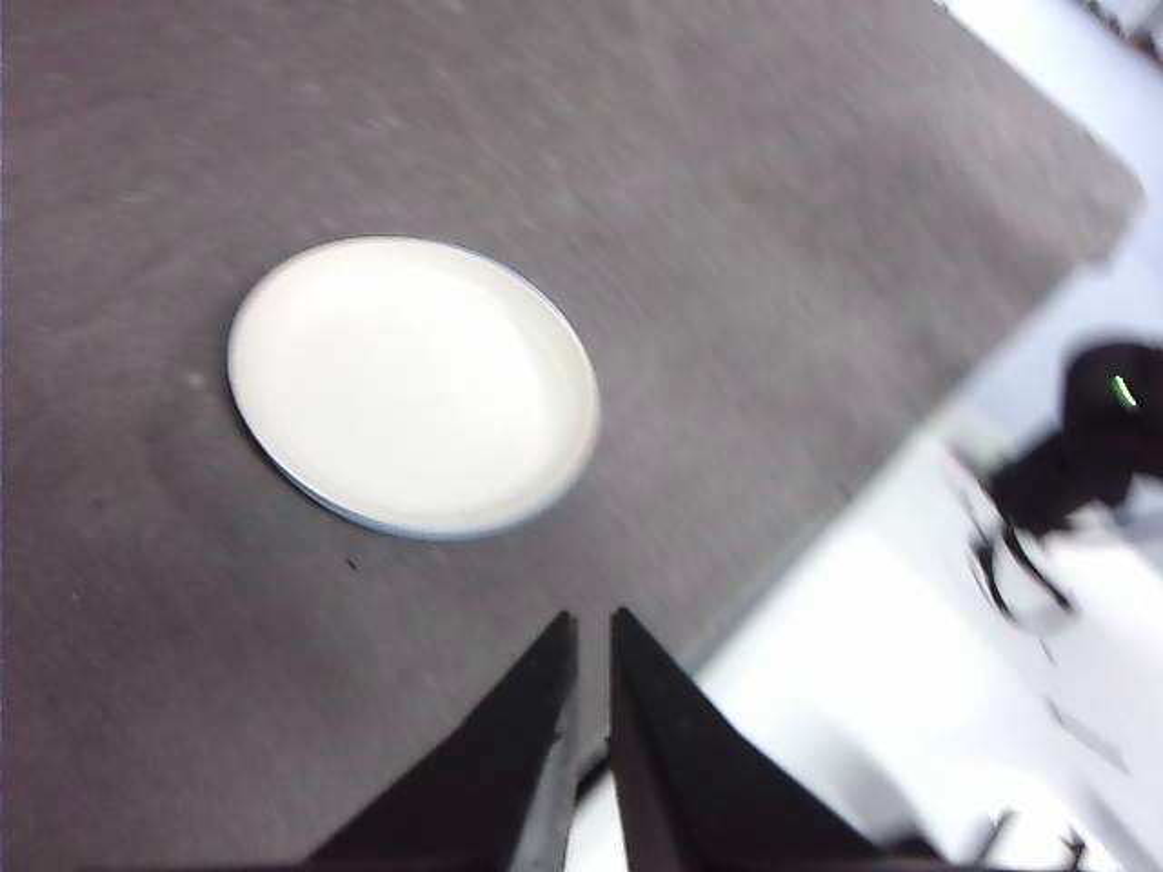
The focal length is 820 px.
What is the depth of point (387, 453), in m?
0.466
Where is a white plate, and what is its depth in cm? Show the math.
Location: (409, 380)
Edges: (231, 387), (596, 387)
Apparent span = 596 - 231 = 365 px
Actual span ≈ 21.0 cm
Depth = focal length · actual span / apparent span = 820 · 21.0 / 365 = 47.2 cm
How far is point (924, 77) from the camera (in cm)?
85.4
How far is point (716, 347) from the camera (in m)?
0.584
